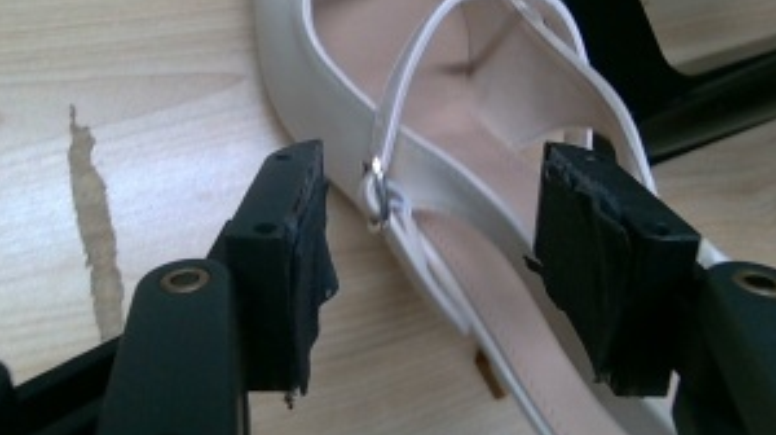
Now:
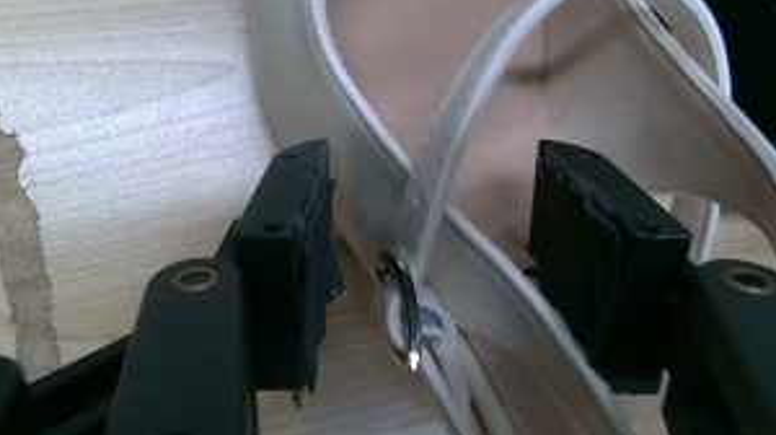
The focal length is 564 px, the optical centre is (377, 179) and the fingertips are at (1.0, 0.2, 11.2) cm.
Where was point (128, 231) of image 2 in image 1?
[172, 196]
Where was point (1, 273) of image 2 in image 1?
[78, 228]
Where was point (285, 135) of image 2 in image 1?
[289, 123]
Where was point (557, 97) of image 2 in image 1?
[481, 82]
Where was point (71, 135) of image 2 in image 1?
[127, 128]
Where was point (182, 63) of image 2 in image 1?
[205, 75]
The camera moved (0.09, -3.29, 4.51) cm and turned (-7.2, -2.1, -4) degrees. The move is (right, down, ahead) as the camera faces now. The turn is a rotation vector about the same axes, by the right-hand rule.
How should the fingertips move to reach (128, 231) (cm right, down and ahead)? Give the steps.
Same point in image 1: (172, 196)
Lens distortion: small
Without the rotation = (172, 196) rotated by (7.2, 2.1, 4) degrees = (196, 112)
Shift in y = 112 - 231 = -119 px
Pixels from centre = 112 - 179 = -67 px
Depth = (focal length * move down - pixels from centre * move ahead) / shift = (564 * (-3.29) - (-67) * 4.51) / (-119) = (-1855.56 - (-302.17)) / (-119) = -1553.39 / (-119) = 13.1 cm
Right of the camera = (x - centre x) * depth / focal length = (128 - 377) * 13.1 / 564 = -5.8 cm
Down from the camera = (y - centre y) * depth / focal length = (231 - 179) * 13.1 / 564 = 1.2 cm
Offset = (right, down, depth) - fingertips = (-5.8, 1.2, 13.1) - (1.0, 0.2, 11.2) = (-6.8, 1.0, 1.9) cm
Between the fingers? no
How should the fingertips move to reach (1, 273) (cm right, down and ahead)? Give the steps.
Same point in image 1: (78, 228)
Lens distortion: small
Without the rotation = (78, 228) rotated by (7.2, 2.1, 4) degrees = (104, 137)
Shift in y = 137 - 273 = -136 px
Pixels from centre = 137 - 179 = -42 px
Depth = (focal length * move down - pixels from centre * move ahead) / shift = (564 * (-3.29) - (-42) * 4.51) / (-136) = (-1855.56 - (-189.42)) / (-136) = -1666.14 / (-136) = 12.3 cm
Right of the camera = (x - centre x) * depth / focal length = (1 - 377) * 12.3 / 564 = -8.2 cm
Down from the camera = (y - centre y) * depth / focal length = (273 - 179) * 12.3 / 564 = 2.1 cm
Offset = (right, down, depth) - fingertips = (-8.2, 2.1, 12.3) - (1.0, 0.2, 11.2) = (-9.2, 1.9, 1.1) cm
Between the fingers? no
